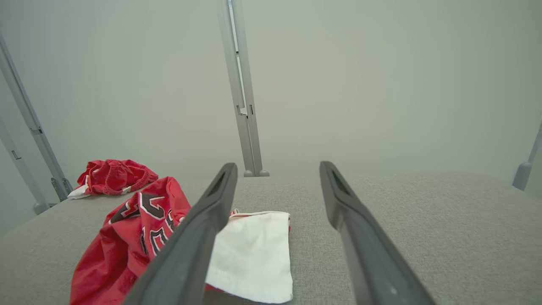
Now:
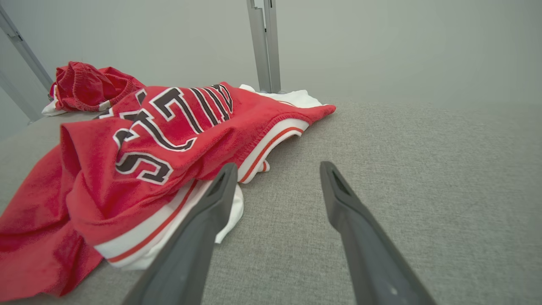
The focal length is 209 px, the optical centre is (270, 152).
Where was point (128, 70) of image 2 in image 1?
[133, 158]
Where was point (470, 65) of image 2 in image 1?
[398, 145]
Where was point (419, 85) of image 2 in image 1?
[366, 161]
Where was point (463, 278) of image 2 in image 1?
hidden
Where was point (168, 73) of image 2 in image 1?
[169, 159]
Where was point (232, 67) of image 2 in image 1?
[223, 154]
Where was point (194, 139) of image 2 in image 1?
hidden
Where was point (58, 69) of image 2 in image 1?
[90, 163]
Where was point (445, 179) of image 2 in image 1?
hidden
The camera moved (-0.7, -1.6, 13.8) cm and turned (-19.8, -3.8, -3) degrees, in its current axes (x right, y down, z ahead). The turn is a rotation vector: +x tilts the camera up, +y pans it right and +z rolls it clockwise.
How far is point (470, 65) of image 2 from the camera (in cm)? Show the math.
Match in image 1: (398, 145)
Lens distortion: too large to triangulate
Depth by eye ≈ 50.0 cm
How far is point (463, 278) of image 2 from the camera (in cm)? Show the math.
Match in image 1: hidden, so can't triangulate
Depth by eye ≈ 12.7 cm
